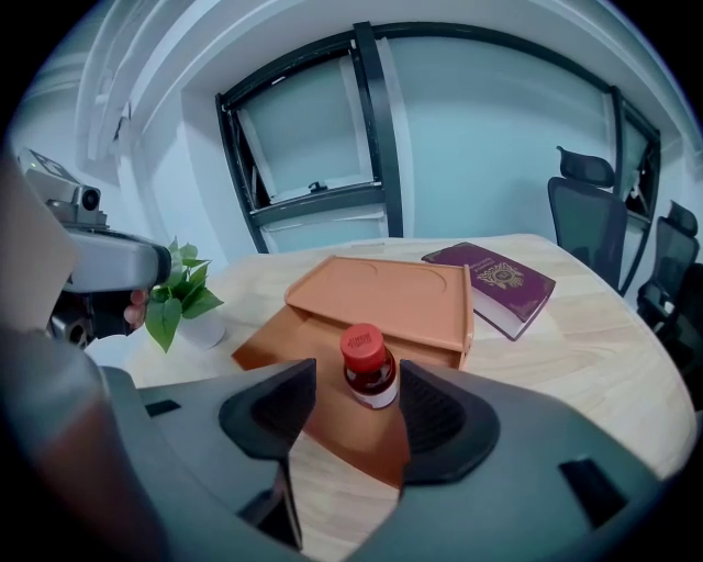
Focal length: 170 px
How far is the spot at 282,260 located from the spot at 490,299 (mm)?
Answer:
About 627 millimeters, straight-line.
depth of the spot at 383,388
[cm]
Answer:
The depth is 11.6 centimeters.
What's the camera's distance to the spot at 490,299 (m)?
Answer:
It's roughly 0.197 meters from the lens.
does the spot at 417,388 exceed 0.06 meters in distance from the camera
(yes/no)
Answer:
yes
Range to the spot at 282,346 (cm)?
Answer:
The camera is 24.1 centimeters from the spot at 282,346.
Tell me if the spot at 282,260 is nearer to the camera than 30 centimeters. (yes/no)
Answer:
no
